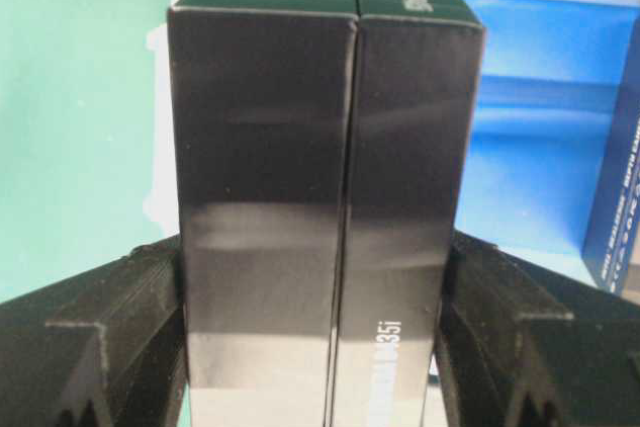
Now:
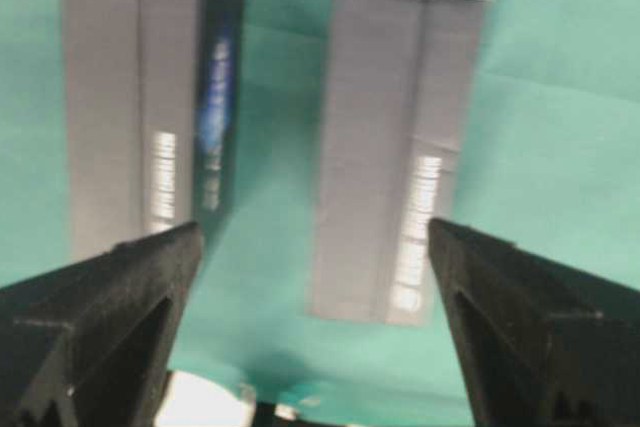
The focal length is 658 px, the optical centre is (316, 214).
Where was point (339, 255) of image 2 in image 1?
out of view
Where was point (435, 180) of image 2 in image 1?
out of view
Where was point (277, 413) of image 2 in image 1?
out of view
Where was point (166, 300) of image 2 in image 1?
on the gripper
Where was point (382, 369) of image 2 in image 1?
out of view
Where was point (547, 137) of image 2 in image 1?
out of view
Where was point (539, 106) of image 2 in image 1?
hidden
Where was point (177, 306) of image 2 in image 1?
on the gripper
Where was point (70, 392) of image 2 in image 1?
on the gripper
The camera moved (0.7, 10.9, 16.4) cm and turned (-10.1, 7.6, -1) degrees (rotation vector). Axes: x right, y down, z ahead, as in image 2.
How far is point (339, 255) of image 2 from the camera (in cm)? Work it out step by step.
In image 1: out of view, so can't triangulate
Depth ≈ 28.0 cm
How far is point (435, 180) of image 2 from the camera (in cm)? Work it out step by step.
In image 1: out of view, so can't triangulate
Depth ≈ 26.1 cm
